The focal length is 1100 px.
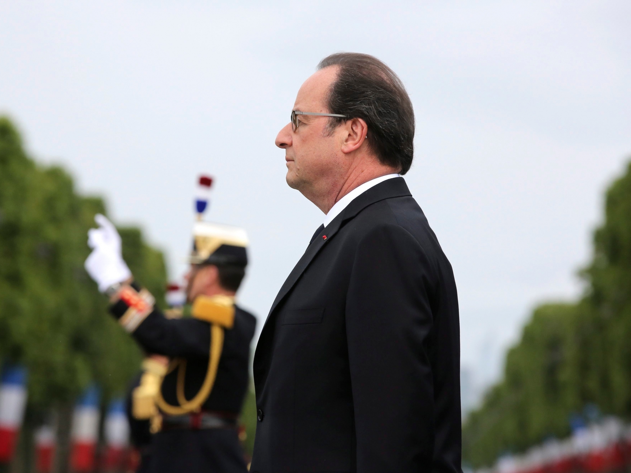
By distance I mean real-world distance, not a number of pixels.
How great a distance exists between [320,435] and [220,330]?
3335 mm

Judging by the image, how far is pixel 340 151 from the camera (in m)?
3.55

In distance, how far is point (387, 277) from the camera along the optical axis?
314cm

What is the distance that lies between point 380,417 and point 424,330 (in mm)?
284

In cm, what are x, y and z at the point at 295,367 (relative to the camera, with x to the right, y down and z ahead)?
(-6, 39, 327)

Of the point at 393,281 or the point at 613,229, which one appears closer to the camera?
the point at 393,281

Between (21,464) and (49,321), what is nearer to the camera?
(49,321)

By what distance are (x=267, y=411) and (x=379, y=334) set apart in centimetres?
50

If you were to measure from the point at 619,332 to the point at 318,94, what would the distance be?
31.8 meters

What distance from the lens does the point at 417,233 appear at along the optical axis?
332cm

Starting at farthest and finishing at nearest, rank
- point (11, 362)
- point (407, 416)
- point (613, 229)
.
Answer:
point (613, 229) > point (11, 362) > point (407, 416)

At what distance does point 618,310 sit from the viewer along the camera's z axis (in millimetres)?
35265

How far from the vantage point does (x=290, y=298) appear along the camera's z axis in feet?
11.3

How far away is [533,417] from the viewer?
64.9 metres

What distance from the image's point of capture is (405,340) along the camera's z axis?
3.07 m

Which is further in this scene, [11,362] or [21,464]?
[21,464]

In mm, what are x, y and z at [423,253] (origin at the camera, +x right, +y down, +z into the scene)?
(315, 49, 3210)

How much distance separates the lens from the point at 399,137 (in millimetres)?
3555

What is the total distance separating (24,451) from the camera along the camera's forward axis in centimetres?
3889

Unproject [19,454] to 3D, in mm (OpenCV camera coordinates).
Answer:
(-9791, 7211, 36174)

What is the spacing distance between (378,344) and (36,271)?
29.0 metres

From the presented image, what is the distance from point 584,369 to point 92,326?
56.7ft

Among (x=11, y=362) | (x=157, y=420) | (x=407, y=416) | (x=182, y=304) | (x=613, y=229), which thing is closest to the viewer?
(x=407, y=416)
